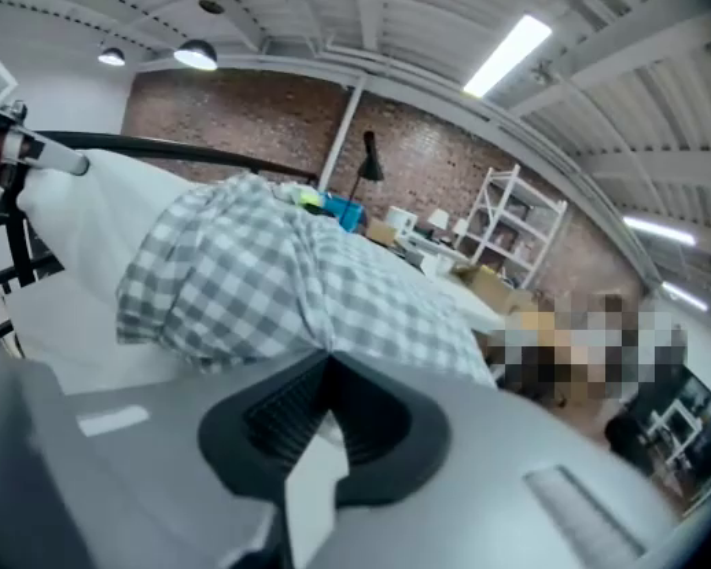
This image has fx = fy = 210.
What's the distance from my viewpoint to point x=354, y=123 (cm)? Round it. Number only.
235
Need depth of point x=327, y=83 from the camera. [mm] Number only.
2118
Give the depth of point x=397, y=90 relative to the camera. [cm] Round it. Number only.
208
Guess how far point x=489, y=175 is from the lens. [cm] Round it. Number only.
238
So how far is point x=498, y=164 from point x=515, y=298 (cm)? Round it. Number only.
264
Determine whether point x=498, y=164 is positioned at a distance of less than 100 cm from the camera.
No.
